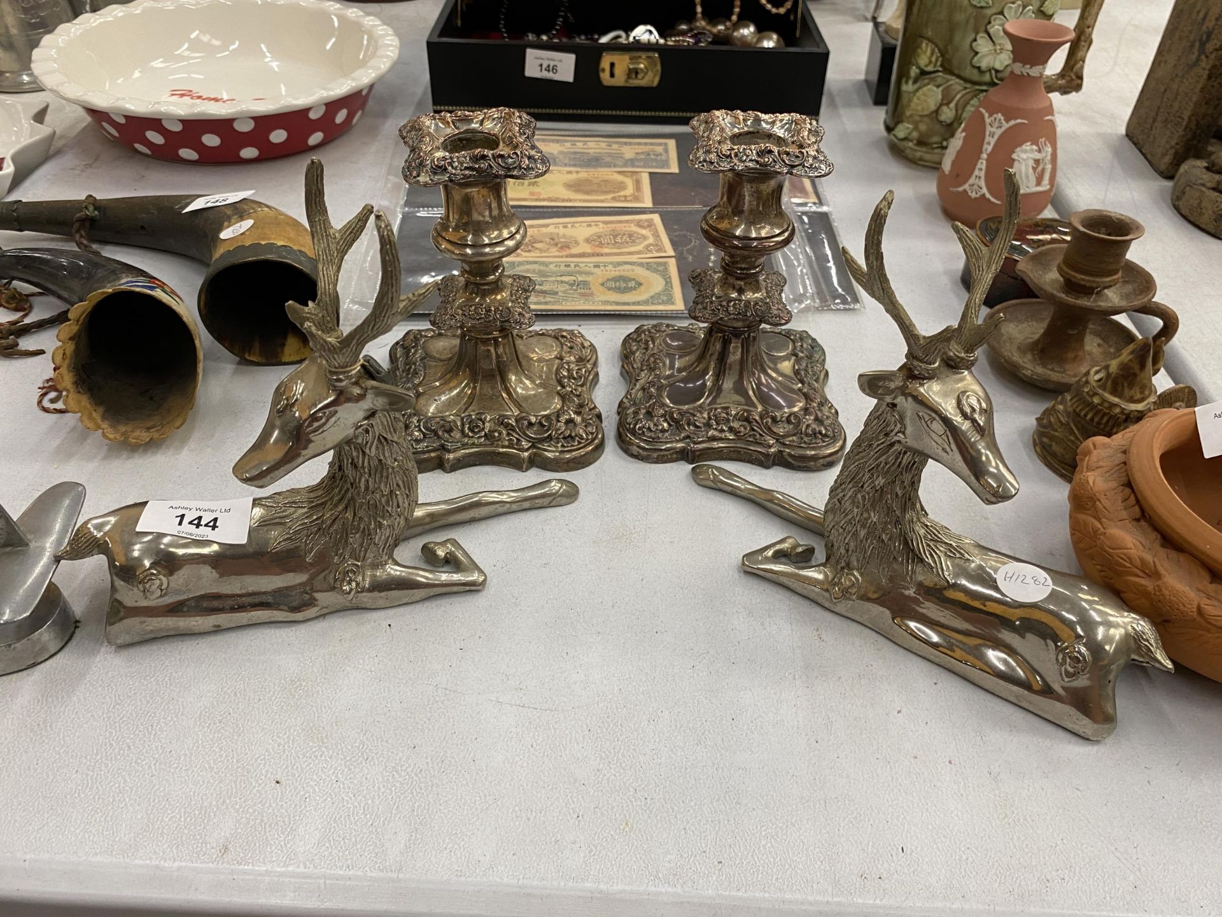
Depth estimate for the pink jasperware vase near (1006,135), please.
Approximately 0.722 m

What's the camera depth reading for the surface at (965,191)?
Approximately 0.757 m

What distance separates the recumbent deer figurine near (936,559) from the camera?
Approximately 0.499 m

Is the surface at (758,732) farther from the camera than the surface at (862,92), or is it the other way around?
The surface at (862,92)

